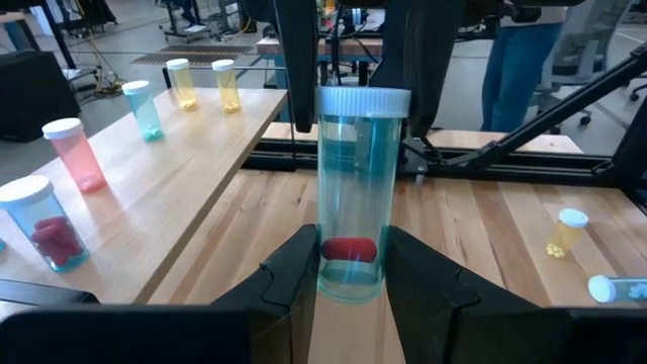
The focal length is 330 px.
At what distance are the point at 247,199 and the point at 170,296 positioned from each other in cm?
18.6

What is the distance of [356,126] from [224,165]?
10.05 inches

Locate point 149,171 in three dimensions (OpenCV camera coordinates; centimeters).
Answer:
(-17.0, -1.3, 31.4)

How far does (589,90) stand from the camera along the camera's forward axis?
44.0 centimetres

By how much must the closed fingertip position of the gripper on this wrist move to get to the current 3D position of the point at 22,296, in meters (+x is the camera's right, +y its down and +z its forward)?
(-0.158, 0.036, 0.049)

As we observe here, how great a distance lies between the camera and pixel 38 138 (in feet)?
8.73

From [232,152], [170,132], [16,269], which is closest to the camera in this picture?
[16,269]

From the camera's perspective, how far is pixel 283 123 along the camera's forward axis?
709mm

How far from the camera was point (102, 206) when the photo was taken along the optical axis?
0.27 metres

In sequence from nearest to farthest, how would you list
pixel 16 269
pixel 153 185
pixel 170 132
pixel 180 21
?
pixel 16 269 → pixel 153 185 → pixel 170 132 → pixel 180 21

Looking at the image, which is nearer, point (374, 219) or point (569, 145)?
point (374, 219)

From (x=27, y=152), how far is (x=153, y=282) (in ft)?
10.25

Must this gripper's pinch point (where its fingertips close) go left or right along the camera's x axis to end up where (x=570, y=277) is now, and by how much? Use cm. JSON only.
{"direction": "right", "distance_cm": 27.1}

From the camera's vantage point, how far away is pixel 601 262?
0.39 meters

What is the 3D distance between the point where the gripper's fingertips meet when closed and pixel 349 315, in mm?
262

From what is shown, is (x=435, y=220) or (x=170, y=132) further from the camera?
(x=435, y=220)

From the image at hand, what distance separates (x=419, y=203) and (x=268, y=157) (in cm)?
26.7

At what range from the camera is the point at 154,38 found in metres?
4.94

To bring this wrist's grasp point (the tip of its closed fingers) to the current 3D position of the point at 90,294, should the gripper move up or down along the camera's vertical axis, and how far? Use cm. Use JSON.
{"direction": "down", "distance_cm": 3.6}

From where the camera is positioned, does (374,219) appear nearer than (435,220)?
Yes

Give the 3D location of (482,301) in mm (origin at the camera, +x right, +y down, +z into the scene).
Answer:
(29, 22, 60)

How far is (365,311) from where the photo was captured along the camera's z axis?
0.34m

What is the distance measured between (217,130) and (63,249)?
0.684 feet

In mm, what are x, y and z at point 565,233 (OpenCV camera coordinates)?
(278, 56, 376)

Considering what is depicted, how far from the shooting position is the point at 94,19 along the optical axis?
4344 millimetres

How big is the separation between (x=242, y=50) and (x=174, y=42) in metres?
1.25

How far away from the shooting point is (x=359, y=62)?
1.49m
